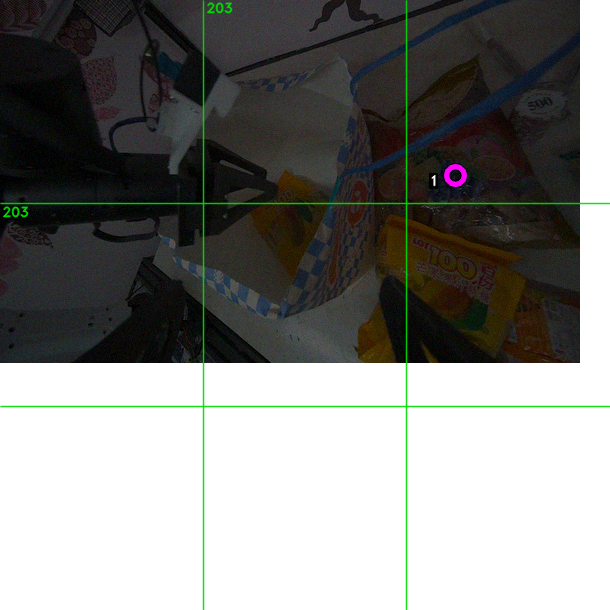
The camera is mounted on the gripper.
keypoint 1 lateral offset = right by 22.9 centimetres
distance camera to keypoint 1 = 26.5 centimetres
